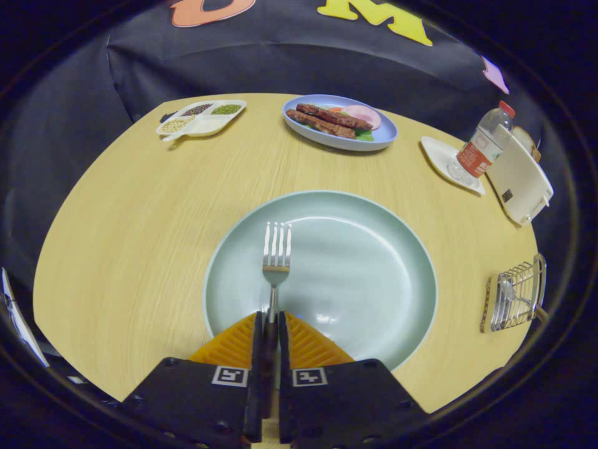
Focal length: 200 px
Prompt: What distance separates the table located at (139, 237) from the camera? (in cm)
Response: Around 18.2 cm.

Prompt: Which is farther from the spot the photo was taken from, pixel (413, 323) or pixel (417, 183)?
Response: Pixel (417, 183).

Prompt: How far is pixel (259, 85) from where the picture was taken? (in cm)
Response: Around 47.4 cm.

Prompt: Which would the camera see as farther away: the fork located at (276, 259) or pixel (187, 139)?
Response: Pixel (187, 139).

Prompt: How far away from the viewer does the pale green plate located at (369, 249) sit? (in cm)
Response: Around 19.5 cm.

